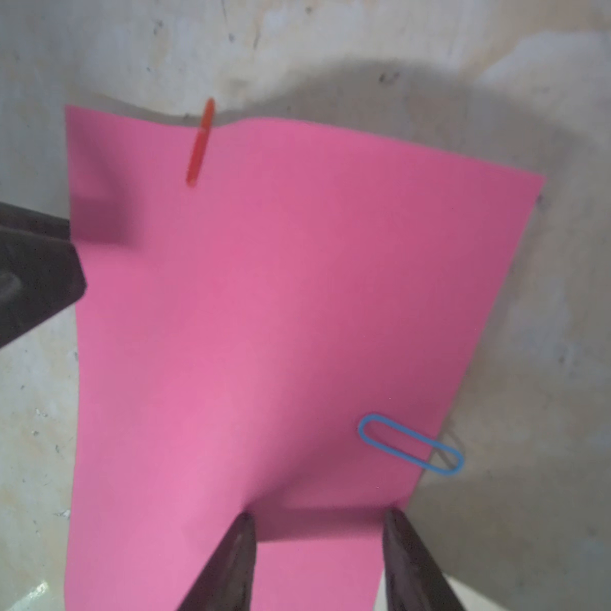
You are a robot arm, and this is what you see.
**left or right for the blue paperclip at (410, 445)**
right

